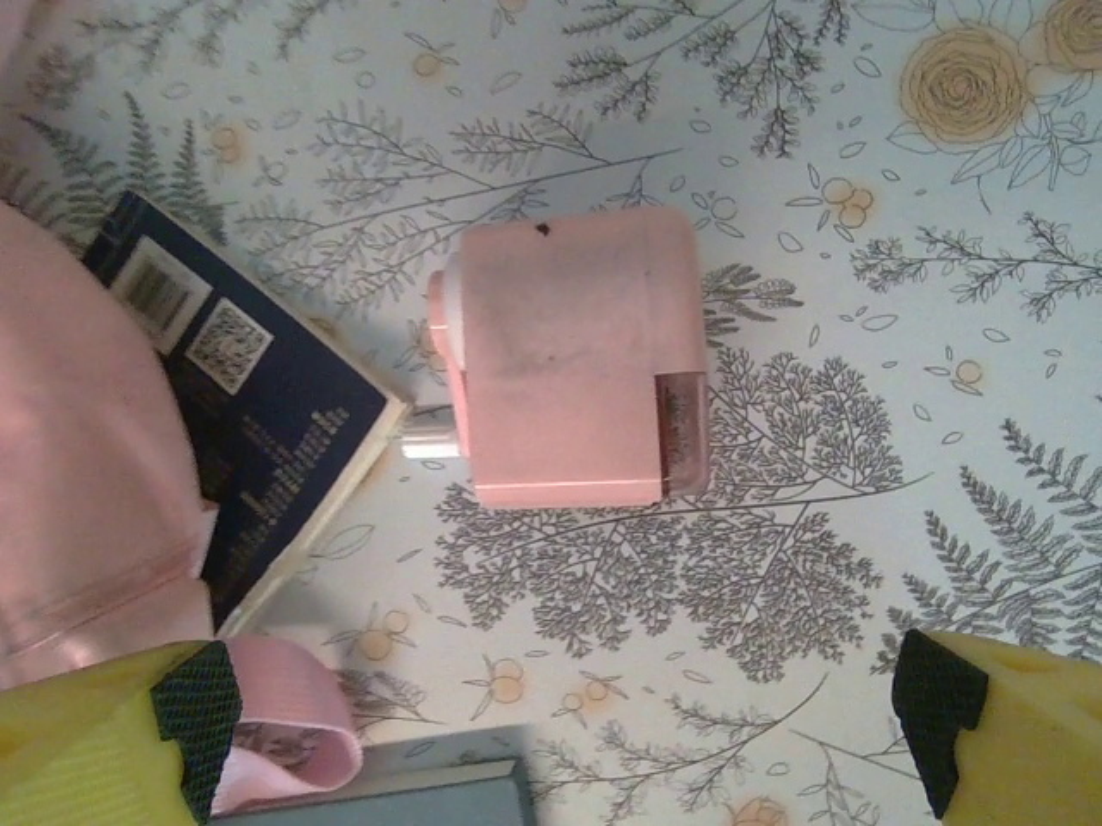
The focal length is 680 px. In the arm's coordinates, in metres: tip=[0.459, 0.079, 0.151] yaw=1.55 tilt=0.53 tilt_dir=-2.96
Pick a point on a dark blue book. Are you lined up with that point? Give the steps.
Dark blue book: pixel (260, 422)
Going straight down, the gripper lands at: (607, 550)
Gap right in the picture ≈ -0.112 m
Gap up in the picture ≈ 0.045 m
Picture right, in the arm's axes = (cos(yaw), sin(yaw)) = (cos(1.55), sin(1.55)) = (0.021, 1.000)
Picture up, in the arm's axes = (-sin(yaw), cos(yaw)) = (-1.000, 0.021)
Move = gap right * picture right + gap up * picture up = -0.112 * (0.021, 1.000) + 0.045 * (-1.000, 0.021) = (-0.047, -0.111) m
Target = tip + move = (0.459, 0.079) + (-0.047, -0.111) = (0.412, -0.032) m
Length of the move = sqrt((-0.047)^2 + (-0.111)^2) = 0.121 m
Lined up (within 0.02 m)? 0.121 >= 0.02, so no
